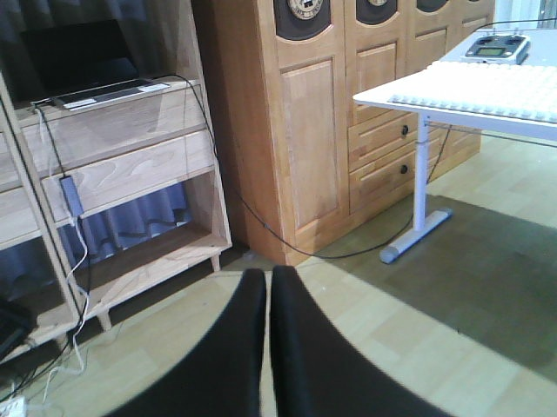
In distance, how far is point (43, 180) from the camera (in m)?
1.216

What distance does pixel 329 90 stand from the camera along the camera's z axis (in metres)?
1.588

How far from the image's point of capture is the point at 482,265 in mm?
1614

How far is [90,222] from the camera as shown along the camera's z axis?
1.718 metres

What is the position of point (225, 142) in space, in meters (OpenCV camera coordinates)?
(-0.166, -0.187, 1.694)

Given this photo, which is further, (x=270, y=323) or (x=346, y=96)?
(x=346, y=96)

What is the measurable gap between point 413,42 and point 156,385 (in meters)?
2.025

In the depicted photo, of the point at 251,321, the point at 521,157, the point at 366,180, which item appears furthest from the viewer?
the point at 521,157

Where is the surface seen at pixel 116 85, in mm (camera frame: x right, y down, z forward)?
(-483, -334, 1379)

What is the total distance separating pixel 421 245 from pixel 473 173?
800 millimetres

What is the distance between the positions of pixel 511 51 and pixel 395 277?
2.762ft

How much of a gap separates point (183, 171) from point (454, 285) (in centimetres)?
103.4

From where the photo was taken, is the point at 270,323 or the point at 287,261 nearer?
the point at 270,323

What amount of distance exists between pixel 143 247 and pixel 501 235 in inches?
57.65

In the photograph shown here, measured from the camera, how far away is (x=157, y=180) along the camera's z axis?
1429 mm

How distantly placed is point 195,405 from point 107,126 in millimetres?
1328

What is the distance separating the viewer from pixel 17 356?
141.3 cm

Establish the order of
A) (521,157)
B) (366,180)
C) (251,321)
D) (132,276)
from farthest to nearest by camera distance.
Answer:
(521,157), (366,180), (132,276), (251,321)

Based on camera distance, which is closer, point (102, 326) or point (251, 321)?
point (251, 321)

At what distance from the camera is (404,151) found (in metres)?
2.052

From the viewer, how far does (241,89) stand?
149.2 centimetres

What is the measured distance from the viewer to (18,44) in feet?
4.547

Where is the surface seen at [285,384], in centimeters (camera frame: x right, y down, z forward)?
(0.3, 3.2, 7.2)
